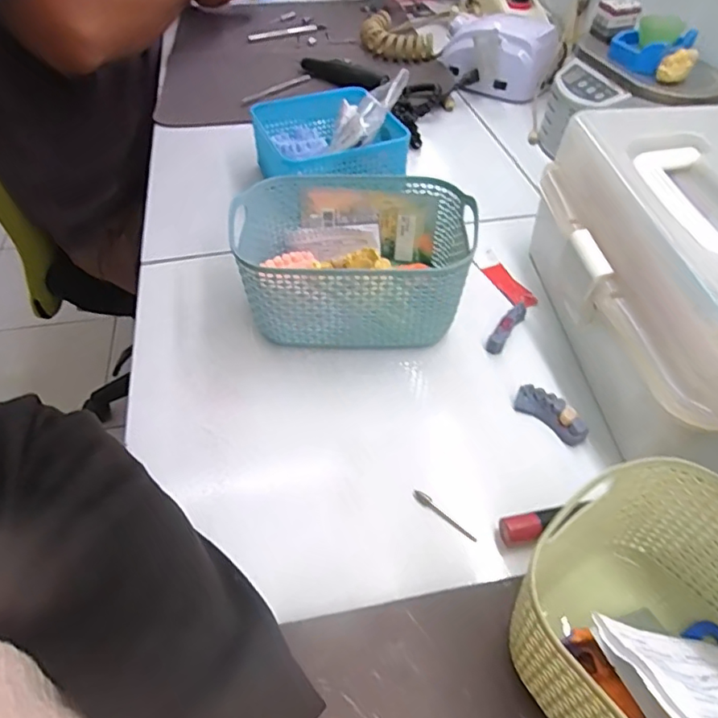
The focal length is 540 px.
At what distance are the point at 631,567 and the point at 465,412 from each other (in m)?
0.136

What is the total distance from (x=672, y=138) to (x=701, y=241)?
0.364ft

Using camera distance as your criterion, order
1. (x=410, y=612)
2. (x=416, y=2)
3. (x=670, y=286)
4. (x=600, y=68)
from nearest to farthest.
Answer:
(x=410, y=612) < (x=670, y=286) < (x=600, y=68) < (x=416, y=2)

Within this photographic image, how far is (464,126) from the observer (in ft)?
2.316

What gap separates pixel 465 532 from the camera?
318 millimetres

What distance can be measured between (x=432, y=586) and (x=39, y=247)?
2.985 ft

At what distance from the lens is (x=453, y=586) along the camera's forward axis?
0.289 m

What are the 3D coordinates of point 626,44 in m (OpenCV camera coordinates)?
(0.267, -0.314, 0.540)

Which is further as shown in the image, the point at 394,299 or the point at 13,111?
the point at 13,111

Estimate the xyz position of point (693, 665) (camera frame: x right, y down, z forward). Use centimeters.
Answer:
(14.6, 13.4, 23.6)

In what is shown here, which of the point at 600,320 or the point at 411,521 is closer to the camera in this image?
the point at 411,521

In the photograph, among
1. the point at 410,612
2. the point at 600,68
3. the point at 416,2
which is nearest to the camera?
the point at 410,612

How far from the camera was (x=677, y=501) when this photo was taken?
26.3 cm

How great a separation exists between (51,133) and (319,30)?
1.412 feet

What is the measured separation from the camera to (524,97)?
69.5 cm

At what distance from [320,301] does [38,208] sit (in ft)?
2.304

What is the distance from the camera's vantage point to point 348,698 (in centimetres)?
25.7

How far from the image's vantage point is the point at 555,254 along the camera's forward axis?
0.402 meters

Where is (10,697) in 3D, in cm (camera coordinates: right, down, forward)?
(-12.4, 12.1, 19.3)

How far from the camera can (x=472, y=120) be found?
70.5 cm

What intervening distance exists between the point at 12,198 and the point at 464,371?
79.5 cm

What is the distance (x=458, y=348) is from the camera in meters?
0.410

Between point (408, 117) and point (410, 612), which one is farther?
point (408, 117)
